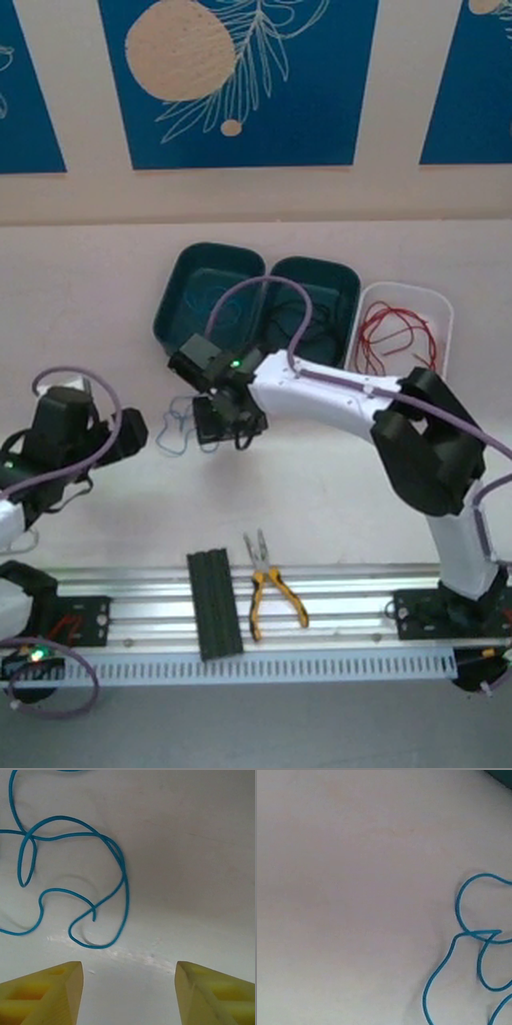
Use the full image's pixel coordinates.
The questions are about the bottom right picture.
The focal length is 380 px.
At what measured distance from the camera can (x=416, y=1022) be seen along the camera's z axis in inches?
7.50

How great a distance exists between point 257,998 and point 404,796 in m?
0.138

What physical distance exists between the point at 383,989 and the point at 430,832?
0.315ft

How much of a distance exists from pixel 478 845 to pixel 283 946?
0.135 meters

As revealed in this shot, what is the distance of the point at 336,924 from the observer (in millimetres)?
187

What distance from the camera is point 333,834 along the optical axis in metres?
0.199

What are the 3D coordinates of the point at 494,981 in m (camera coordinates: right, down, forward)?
(0.063, 0.049, 0.216)

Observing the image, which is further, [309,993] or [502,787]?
[502,787]

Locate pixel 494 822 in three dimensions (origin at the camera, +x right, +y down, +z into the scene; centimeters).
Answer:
(6.9, -4.7, 24.7)

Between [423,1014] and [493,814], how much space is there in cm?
13.6

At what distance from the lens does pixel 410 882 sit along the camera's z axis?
8.28 inches

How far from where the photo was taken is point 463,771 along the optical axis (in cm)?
24.7

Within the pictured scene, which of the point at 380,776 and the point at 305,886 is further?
the point at 380,776

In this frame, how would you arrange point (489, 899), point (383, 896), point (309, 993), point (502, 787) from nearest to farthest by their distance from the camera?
point (309, 993) → point (383, 896) → point (489, 899) → point (502, 787)

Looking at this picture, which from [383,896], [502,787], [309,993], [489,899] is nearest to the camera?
[309,993]

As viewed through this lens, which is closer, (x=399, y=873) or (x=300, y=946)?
(x=300, y=946)

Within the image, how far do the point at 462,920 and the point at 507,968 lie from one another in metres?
0.040

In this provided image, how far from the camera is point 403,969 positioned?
0.195m

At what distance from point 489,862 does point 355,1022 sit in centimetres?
12.8

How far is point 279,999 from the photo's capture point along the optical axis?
166 millimetres

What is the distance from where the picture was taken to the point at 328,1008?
174 mm

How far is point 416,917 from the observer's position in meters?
0.206

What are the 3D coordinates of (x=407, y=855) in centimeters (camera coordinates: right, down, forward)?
(1.3, -2.3, 21.4)
